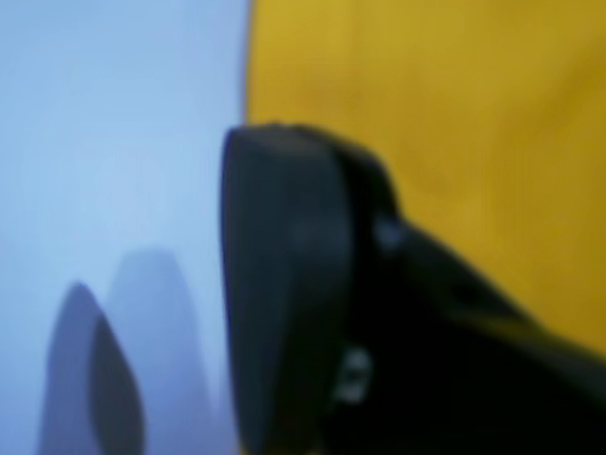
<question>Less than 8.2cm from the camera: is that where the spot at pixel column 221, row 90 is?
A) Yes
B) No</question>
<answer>B)</answer>
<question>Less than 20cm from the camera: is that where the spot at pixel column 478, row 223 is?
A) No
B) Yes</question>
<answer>B)</answer>
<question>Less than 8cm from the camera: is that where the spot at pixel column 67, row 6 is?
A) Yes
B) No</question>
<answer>B)</answer>
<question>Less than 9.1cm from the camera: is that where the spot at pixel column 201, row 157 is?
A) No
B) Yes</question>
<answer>A)</answer>
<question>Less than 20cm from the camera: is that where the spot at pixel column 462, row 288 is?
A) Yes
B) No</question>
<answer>A)</answer>
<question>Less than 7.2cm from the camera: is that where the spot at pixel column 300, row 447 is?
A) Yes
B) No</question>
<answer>B)</answer>
